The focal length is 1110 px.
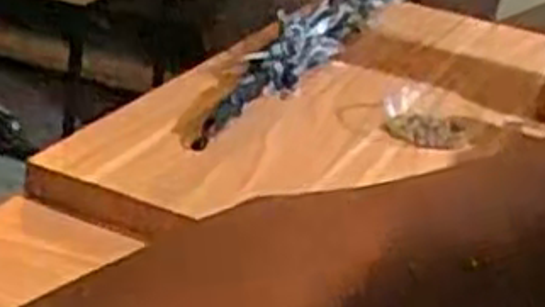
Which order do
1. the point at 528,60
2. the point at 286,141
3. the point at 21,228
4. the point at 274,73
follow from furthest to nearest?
1. the point at 528,60
2. the point at 274,73
3. the point at 286,141
4. the point at 21,228

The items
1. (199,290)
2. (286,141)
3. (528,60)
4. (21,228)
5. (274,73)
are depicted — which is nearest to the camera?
(199,290)

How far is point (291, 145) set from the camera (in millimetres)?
1035

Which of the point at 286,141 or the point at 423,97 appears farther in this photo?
the point at 423,97

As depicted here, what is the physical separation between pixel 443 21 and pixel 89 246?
27.79 inches

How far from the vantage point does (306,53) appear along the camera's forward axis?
3.916ft

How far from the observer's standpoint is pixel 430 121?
43.69 inches

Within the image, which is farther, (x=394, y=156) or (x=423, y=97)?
(x=423, y=97)

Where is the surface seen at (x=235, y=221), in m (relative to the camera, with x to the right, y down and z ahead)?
(-0.013, 0.024, 0.391)

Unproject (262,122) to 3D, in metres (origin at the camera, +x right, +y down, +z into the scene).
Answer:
(-0.010, -0.029, 1.063)

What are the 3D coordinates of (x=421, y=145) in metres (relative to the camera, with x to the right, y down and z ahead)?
(0.143, -0.009, 1.076)

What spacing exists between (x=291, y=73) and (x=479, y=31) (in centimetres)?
40.9

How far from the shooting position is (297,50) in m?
1.185

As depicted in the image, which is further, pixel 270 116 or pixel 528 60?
pixel 528 60

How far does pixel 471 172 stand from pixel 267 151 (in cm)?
60.0

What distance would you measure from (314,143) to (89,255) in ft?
0.863

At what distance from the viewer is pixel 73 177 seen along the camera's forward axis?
2.988 ft

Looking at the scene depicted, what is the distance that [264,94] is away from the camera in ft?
3.655

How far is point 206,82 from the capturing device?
1.131 meters

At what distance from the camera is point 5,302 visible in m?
0.790

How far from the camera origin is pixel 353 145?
41.45 inches

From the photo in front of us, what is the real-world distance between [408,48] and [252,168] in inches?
17.23

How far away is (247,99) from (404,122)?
0.515 ft
